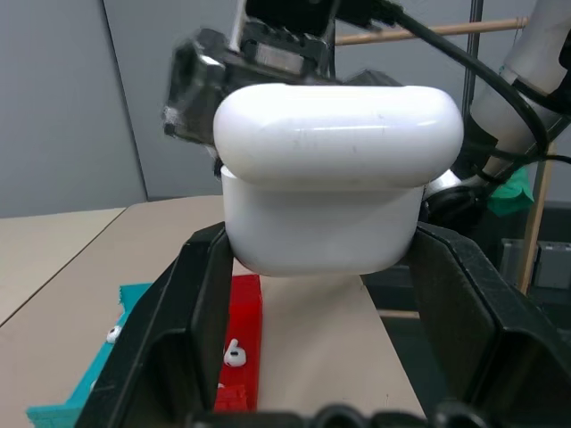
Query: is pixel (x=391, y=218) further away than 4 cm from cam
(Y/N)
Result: Y
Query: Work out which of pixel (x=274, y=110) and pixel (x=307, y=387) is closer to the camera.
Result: It looks like pixel (x=274, y=110) is nearer.
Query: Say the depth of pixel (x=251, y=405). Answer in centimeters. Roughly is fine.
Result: Around 24 cm.
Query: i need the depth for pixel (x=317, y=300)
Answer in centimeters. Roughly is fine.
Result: 35 cm.
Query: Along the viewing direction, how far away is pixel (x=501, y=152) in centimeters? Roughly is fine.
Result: Roughly 27 cm from the viewpoint.
